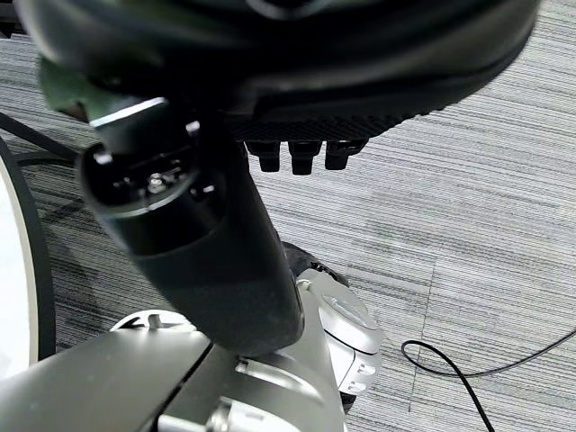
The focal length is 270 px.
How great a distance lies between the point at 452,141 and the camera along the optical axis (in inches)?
28.05

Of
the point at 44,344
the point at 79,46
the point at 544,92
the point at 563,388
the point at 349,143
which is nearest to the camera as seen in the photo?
the point at 79,46

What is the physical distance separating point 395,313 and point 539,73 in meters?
0.76

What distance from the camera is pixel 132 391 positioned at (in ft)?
0.23

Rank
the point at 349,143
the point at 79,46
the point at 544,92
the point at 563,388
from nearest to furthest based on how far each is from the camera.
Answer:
the point at 79,46 → the point at 349,143 → the point at 563,388 → the point at 544,92

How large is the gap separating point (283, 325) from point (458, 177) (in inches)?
29.76

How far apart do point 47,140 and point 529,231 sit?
117.5 cm

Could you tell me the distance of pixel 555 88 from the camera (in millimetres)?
717

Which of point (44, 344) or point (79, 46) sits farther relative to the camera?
point (44, 344)

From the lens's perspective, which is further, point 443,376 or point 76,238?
point 76,238

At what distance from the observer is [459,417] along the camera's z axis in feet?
1.82

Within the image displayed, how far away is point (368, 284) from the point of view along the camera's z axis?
61.6 cm

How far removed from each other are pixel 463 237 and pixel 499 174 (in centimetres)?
20.0

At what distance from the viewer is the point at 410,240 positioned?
65.1 centimetres

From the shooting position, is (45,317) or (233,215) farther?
(45,317)

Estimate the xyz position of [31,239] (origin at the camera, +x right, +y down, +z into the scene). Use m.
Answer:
(-0.265, 0.015, 0.284)

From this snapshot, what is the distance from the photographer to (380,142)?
2.385ft

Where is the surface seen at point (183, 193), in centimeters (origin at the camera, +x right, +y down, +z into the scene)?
(-1.9, -0.6, 5.1)

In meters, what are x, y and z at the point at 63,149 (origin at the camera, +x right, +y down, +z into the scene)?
(-0.559, -0.190, 0.686)

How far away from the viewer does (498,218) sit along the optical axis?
0.67m

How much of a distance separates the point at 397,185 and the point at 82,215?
83.5 centimetres

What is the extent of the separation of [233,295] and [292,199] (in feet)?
2.15

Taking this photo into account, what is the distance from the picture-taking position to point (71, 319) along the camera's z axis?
695 millimetres
